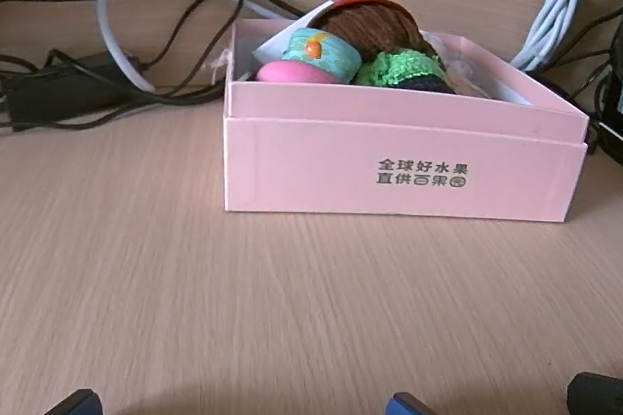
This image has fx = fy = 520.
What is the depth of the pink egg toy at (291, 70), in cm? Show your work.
Actual size ≈ 3.5 cm
Edge pixels: (258, 70), (330, 72)
Apparent size = √((330 − 258)² + (72 − 70)²) = 72 px
Depth = focal length × actual size / apparent size = 520 × 3.5 / 72 = 25.3 cm
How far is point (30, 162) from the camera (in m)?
0.315
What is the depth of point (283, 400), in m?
0.168
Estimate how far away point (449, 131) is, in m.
0.230
